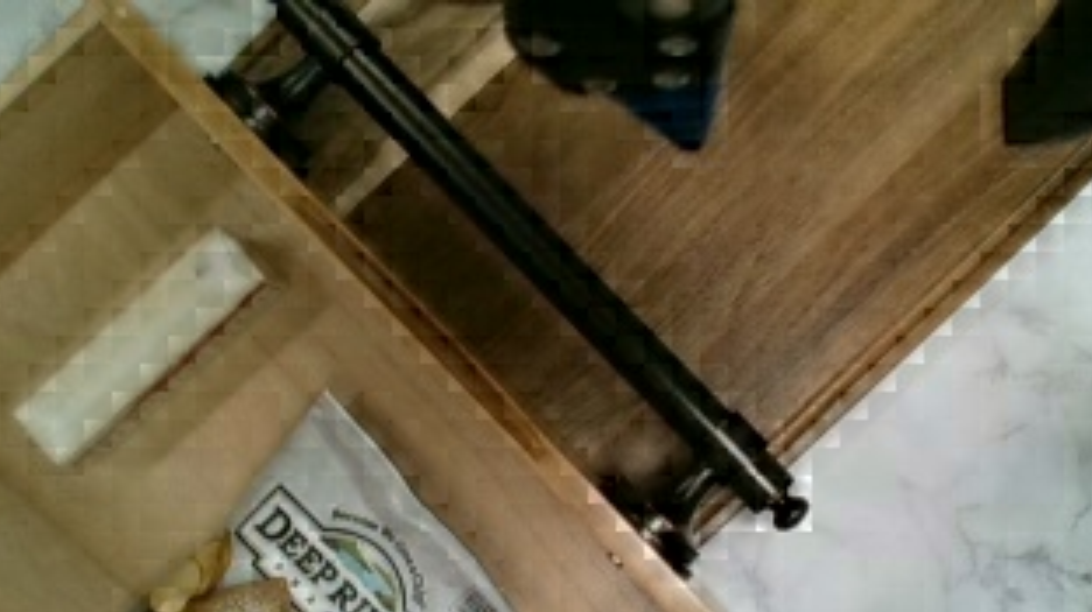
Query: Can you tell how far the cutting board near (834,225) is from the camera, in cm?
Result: about 49.1 cm
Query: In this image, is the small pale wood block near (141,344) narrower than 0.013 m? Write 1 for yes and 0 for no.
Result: 0
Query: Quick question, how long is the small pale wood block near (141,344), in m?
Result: about 0.117 m
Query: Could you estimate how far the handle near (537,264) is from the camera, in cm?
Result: about 42.1 cm
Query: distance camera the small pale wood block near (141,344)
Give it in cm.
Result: about 44.6 cm
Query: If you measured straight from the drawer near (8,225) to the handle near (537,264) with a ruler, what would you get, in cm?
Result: about 22.6 cm
